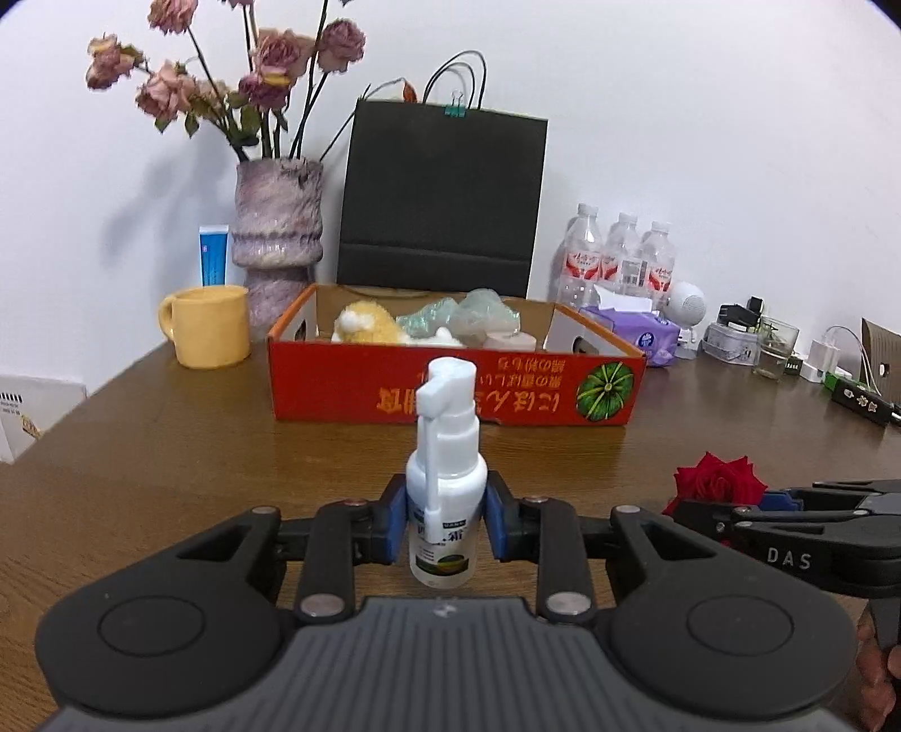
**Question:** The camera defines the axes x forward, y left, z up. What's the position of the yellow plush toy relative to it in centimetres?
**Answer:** [36.3, 7.1, 4.6]

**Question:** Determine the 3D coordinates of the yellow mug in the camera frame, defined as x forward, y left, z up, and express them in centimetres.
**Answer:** [39.6, 25.5, 5.7]

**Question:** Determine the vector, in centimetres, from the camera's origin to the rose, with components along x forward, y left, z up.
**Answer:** [19.2, -14.9, -5.5]

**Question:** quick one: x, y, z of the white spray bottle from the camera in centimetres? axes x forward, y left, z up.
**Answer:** [12.3, 0.0, -3.0]

